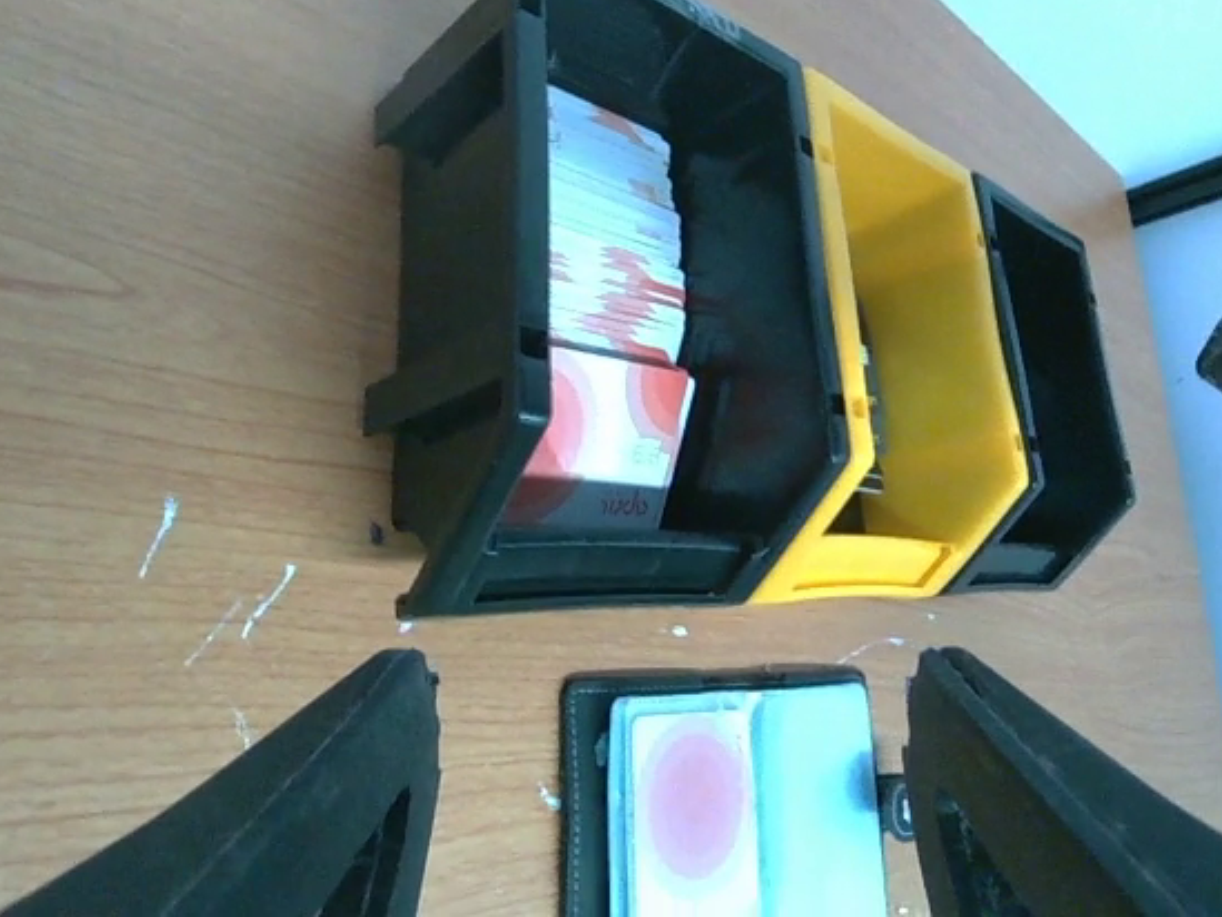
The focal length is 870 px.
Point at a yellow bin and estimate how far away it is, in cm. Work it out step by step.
Location: (909, 254)
Opposite edges: (886, 594), (930, 147)
Apparent span = sqrt((930 - 886)^2 + (594 - 147)^2) = 449 px
Real span: about 18.1 cm
Distance from the camera = focal length * real span / apparent span = 870 * 18.1 / 449 = 35.1 cm
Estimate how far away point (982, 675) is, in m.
0.08
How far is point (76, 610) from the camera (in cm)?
18.6
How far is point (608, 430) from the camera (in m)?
0.27
